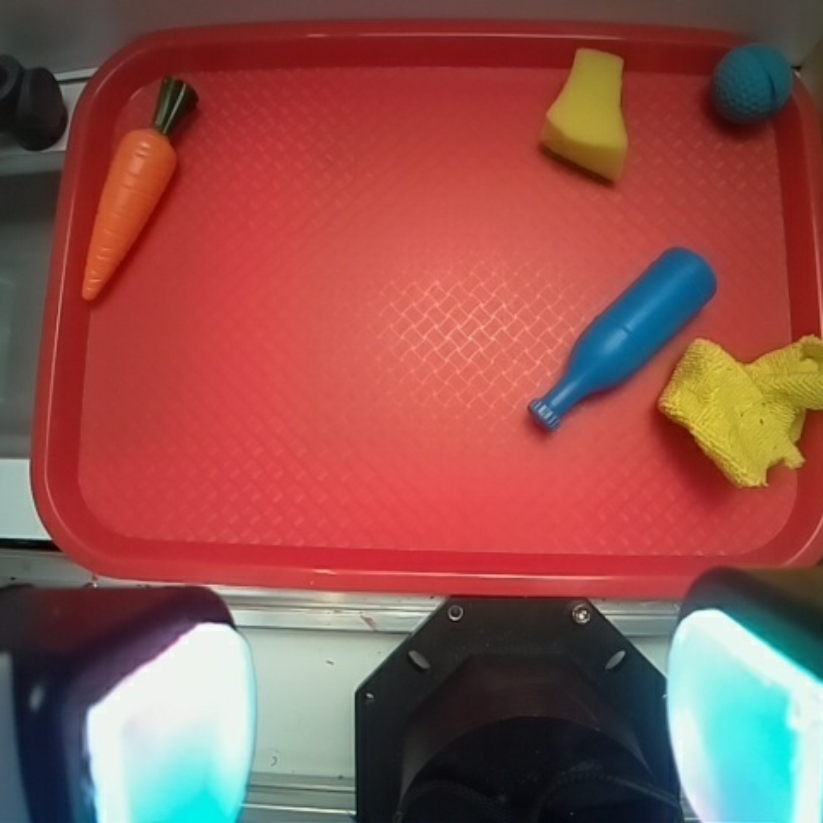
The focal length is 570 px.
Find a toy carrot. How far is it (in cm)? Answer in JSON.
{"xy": [131, 210], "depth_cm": 31.3}
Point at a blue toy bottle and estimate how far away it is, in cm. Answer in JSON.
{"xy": [626, 336], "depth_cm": 27.2}
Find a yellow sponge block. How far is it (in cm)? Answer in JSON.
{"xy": [587, 114], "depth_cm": 29.1}
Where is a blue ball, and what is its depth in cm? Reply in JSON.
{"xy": [750, 81], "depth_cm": 28.1}
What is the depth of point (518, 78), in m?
0.325
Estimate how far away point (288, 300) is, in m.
0.315
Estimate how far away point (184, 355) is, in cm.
31.4
